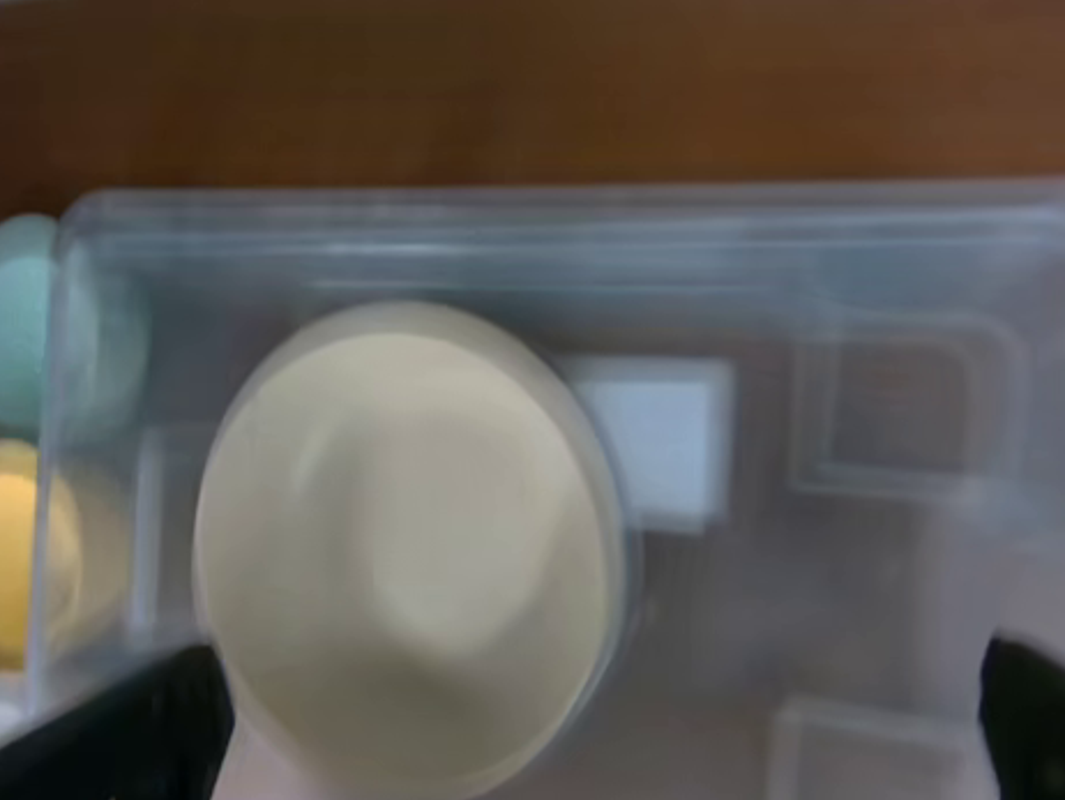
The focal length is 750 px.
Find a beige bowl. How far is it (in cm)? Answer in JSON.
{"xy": [413, 563], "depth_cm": 36.2}
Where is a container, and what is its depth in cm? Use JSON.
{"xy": [914, 363], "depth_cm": 31.0}
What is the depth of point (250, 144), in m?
0.43
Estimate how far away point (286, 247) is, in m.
0.37
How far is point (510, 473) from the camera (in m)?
0.35
